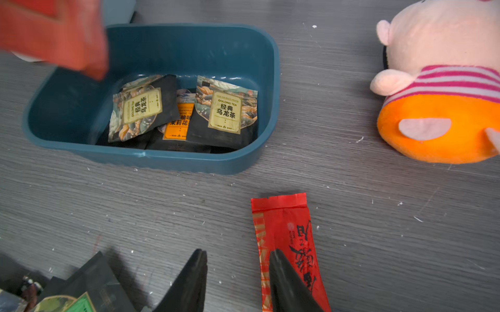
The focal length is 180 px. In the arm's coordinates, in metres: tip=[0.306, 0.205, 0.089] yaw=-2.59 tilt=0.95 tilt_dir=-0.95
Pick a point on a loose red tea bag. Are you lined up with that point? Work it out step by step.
Loose red tea bag: pixel (287, 229)
Going straight down, the gripper lands at: (251, 256)
Gap right in the picture ~ 0.033 m
Gap up in the picture ~ 0.020 m
Picture right, in the arm's axes = (cos(yaw), sin(yaw)) = (cos(-2.59), sin(-2.59)) = (-0.852, -0.524)
Picture up, in the arm's axes = (-sin(yaw), cos(yaw)) = (0.524, -0.852)
Move = gap right * picture right + gap up * picture up = 0.033 * (-0.852, -0.524) + 0.020 * (0.524, -0.852) = (-0.018, -0.034) m
New position = tip + move = (0.306, 0.205) + (-0.018, -0.034) = (0.288, 0.171) m
Length of the move = sqrt((-0.018)**2 + (-0.034)**2) = 0.038 m
Lined up (within 0.02 m)? 0.038 >= 0.02, so no
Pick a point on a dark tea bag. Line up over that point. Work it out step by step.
Dark tea bag: pixel (226, 112)
Going straight down, the gripper lands at: (251, 256)
Gap right in the picture ~ -0.024 m
Gap up in the picture ~ 0.137 m
Picture right, in the arm's axes = (cos(yaw), sin(yaw)) = (cos(-2.59), sin(-2.59)) = (-0.852, -0.524)
Picture up, in the arm's axes = (-sin(yaw), cos(yaw)) = (0.524, -0.852)
Move = gap right * picture right + gap up * picture up = -0.024 * (-0.852, -0.524) + 0.137 * (0.524, -0.852) = (0.092, -0.104) m
New position = tip + move = (0.306, 0.205) + (0.092, -0.104) = (0.398, 0.101) m
Length of the move = sqrt(0.092**2 + (-0.104)**2) = 0.139 m
Lined up already (within 0.02 m)? 0.139 >= 0.02, so no
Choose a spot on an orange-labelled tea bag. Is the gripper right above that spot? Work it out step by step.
Orange-labelled tea bag: pixel (180, 121)
Going straight down, the gripper lands at: (251, 256)
Gap right in the picture ~ -0.076 m
Gap up in the picture ~ 0.127 m
Picture right, in the arm's axes = (cos(yaw), sin(yaw)) = (cos(-2.59), sin(-2.59)) = (-0.852, -0.524)
Picture up, in the arm's axes = (-sin(yaw), cos(yaw)) = (0.524, -0.852)
Move = gap right * picture right + gap up * picture up = -0.076 * (-0.852, -0.524) + 0.127 * (0.524, -0.852) = (0.131, -0.068) m
New position = tip + move = (0.306, 0.205) + (0.131, -0.068) = (0.437, 0.137) m
Length of the move = sqrt(0.131**2 + (-0.068)**2) = 0.148 m
Lined up (within 0.02 m)? 0.148 >= 0.02, so no
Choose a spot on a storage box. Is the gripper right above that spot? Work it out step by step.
Storage box: pixel (217, 43)
Going straight down, the gripper lands at: (251, 256)
Gap right in the picture ~ -0.035 m
Gap up in the picture ~ 0.219 m
Picture right, in the arm's axes = (cos(yaw), sin(yaw)) = (cos(-2.59), sin(-2.59)) = (-0.852, -0.524)
Picture up, in the arm's axes = (-sin(yaw), cos(yaw)) = (0.524, -0.852)
Move = gap right * picture right + gap up * picture up = -0.035 * (-0.852, -0.524) + 0.219 * (0.524, -0.852) = (0.145, -0.168) m
New position = tip + move = (0.306, 0.205) + (0.145, -0.168) = (0.451, 0.037) m
Length of the move = sqrt(0.145**2 + (-0.168)**2) = 0.222 m
Lined up (within 0.02 m)? 0.222 >= 0.02, so no
